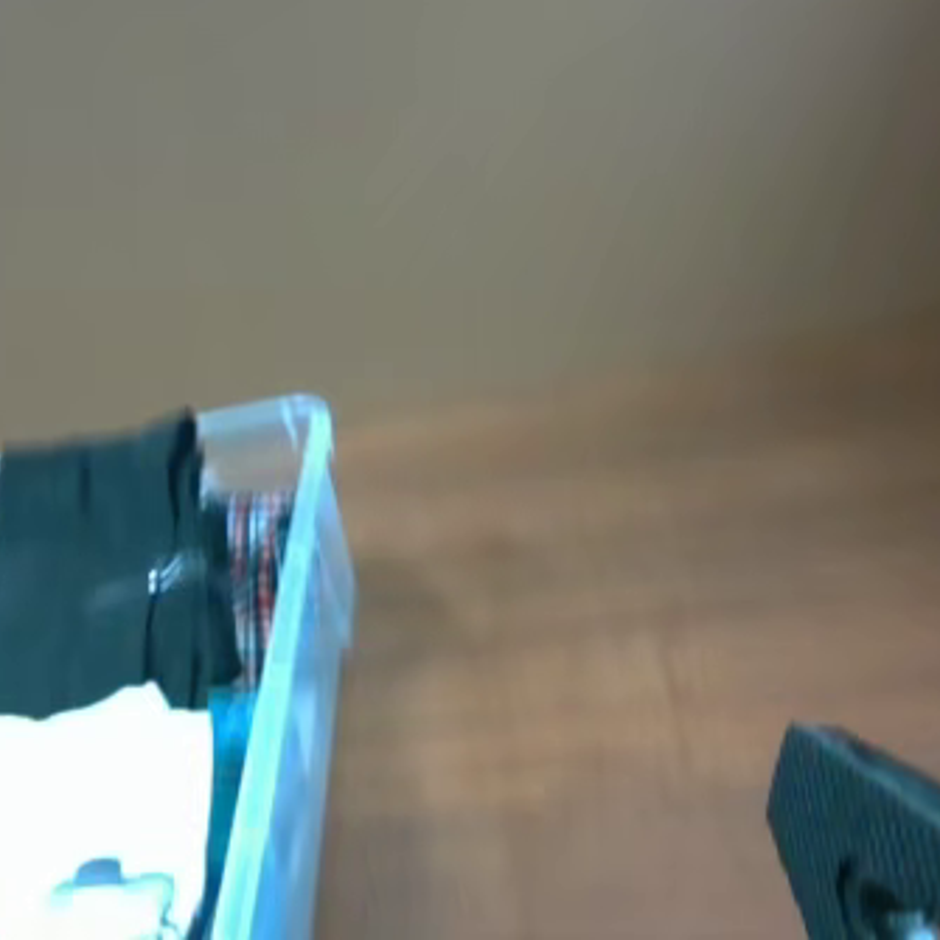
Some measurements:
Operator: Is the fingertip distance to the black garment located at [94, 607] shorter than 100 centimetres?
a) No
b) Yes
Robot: b)
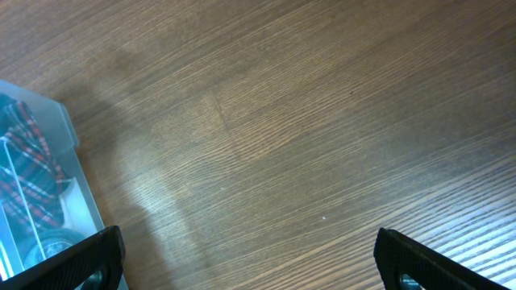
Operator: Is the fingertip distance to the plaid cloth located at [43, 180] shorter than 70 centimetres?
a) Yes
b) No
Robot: a)
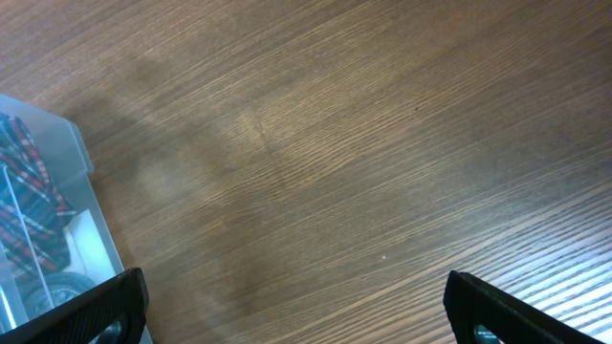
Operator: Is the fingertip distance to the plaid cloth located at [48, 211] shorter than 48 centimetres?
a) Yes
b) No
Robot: a)
